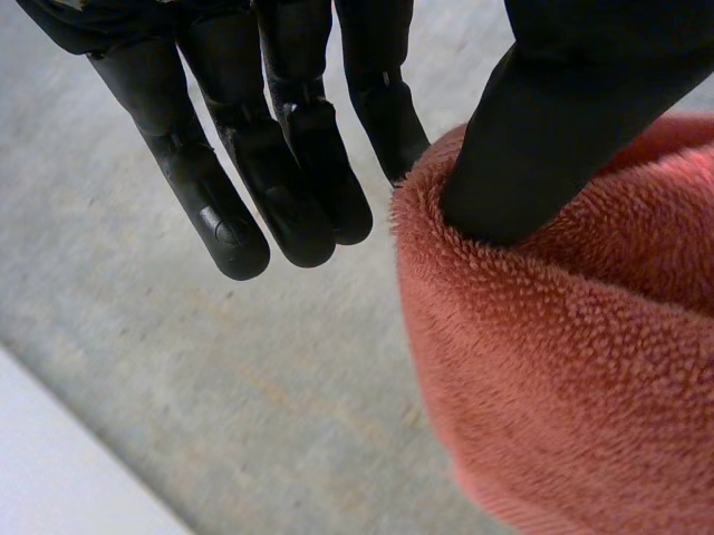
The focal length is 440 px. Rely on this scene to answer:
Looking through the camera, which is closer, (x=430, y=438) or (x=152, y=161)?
(x=430, y=438)

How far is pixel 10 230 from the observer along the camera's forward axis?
770mm

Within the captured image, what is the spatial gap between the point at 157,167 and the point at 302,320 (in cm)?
38.2

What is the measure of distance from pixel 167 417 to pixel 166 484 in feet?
0.31

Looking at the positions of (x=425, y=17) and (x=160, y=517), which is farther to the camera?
(x=425, y=17)

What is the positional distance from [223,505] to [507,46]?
852mm

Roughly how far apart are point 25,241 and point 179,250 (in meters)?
0.29

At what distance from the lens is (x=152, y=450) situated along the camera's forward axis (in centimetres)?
65.0

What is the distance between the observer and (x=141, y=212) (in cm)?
74.8

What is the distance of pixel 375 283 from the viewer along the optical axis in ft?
2.19

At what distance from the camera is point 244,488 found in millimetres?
622

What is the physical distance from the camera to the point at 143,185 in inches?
29.87

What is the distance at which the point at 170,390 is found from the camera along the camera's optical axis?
26.35 inches

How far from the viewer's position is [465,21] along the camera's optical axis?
0.76m

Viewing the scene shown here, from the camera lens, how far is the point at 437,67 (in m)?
0.74

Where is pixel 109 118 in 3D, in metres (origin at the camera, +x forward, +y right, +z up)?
(0.799, -0.457, 0.281)

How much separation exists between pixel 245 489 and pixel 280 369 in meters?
0.17

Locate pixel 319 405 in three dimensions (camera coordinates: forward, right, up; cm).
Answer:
(63.6, -5.6, -19.5)

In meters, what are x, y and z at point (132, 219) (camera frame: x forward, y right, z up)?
(0.747, -0.387, 0.090)

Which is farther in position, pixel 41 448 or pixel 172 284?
pixel 172 284

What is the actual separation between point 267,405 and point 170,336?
0.19 meters
